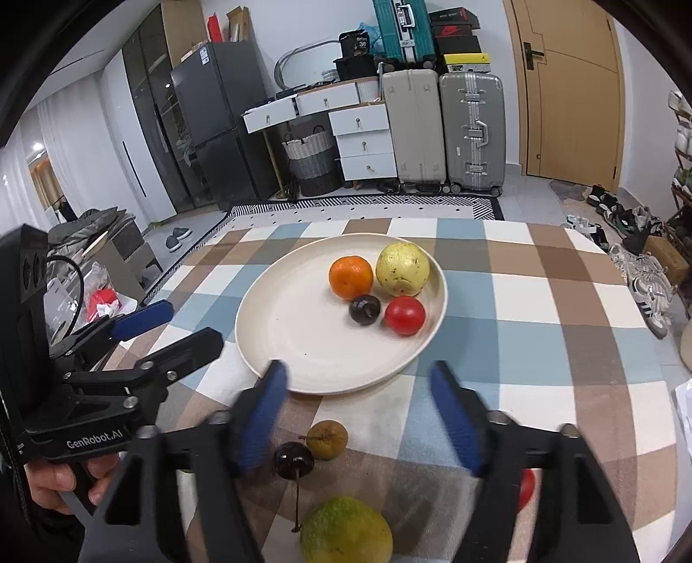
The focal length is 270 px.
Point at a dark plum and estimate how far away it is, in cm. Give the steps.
Pixel: (364, 309)
Endpoints: (365, 294), (365, 326)
Size in the image = 326 − 294 = 32 px
Physical size ≈ 2.9 cm
Distance = focal length × physical size / size in the image = 270 × 2.9 / 32 = 24.5 cm
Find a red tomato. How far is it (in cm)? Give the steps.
Pixel: (405, 315)
Endpoints: (388, 303), (421, 328)
Size in the image = √((421 − 388)² + (328 − 303)²) = 41 px
Physical size ≈ 3.6 cm
Distance = focal length × physical size / size in the image = 270 × 3.6 / 41 = 23.7 cm
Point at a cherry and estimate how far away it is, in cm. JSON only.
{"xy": [294, 460], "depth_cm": 15.8}
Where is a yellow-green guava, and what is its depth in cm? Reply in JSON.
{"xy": [403, 269], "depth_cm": 24.5}
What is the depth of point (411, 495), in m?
0.143
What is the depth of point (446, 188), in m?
1.763
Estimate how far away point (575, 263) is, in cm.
26.6
